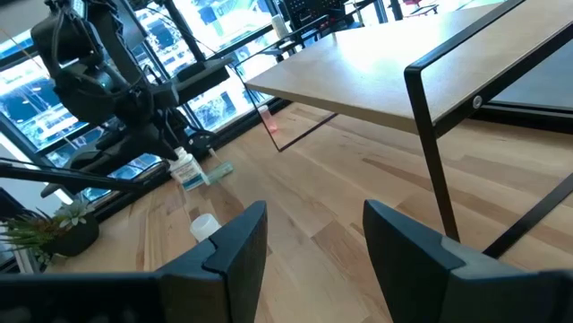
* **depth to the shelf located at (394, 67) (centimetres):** 26.2
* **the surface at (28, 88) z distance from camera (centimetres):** 267.6
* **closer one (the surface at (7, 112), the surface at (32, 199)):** surface at (32, 199)
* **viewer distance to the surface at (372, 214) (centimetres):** 9.6
